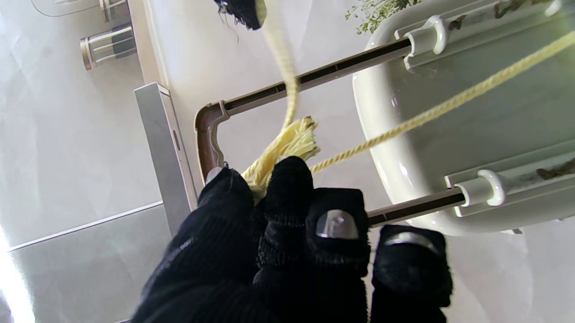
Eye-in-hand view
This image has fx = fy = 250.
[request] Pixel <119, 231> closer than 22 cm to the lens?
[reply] No.
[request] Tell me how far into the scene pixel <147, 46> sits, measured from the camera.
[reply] Around 39 cm.
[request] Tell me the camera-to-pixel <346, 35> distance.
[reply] Around 40 cm.
